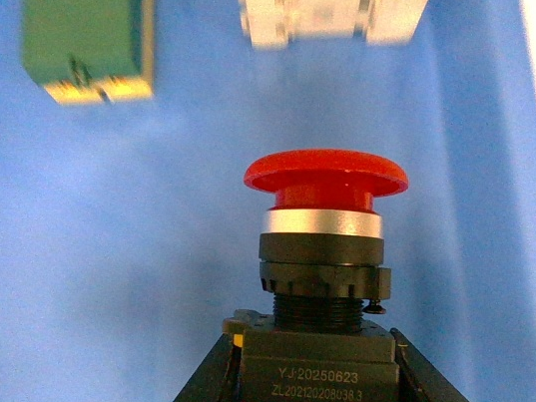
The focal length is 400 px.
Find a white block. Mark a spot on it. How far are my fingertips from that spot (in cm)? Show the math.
Where the fingertips would meet: at (305, 327), depth ≈ 10.2 cm
White block: at (330, 18), depth ≈ 17.5 cm
Forward = object depth - fingertip depth = 17.5 - 10.2 = 7.3 cm
Right of the fingertips ≈ 1.8 cm
Down from the fingertips ≈ -12.1 cm
Straight-line distance = sqrt(forward^2 + right^2 + down^2) = sqrt(7.3^2 + 1.8^2 + (-12.1)^2) = 14.2 cm
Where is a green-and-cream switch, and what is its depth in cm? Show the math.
Location: (86, 47)
Edges: (21, 51), (154, 51)
Size in pixels = 154 - 21 = 133 px
Real size ≈ 5.3 cm
Distance = focal length * real size / size in pixels = 400 * 5.3 / 133 = 15.9 cm
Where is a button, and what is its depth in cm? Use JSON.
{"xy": [325, 227], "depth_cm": 8.1}
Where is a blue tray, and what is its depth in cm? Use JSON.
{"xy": [101, 246], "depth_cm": 17.0}
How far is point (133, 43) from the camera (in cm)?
16.1
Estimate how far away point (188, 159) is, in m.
0.176
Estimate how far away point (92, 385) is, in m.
0.160
